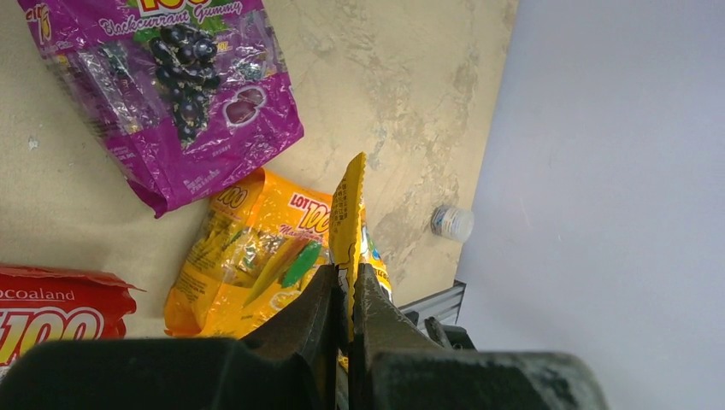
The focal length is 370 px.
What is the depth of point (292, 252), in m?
0.35
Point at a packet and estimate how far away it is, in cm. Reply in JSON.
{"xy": [257, 255], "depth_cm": 31.2}
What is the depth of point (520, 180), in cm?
74.9
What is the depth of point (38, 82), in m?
0.23
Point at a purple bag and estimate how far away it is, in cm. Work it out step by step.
Location: (169, 68)
Edge pixels: (82, 111), (272, 30)
Size in pixels = √((272 - 82)² + (111 - 30)²) = 207 px
Actual size ≈ 14.0 cm
Depth = focal length · actual size / size in pixels = 370 · 14.0 / 207 = 25.0 cm
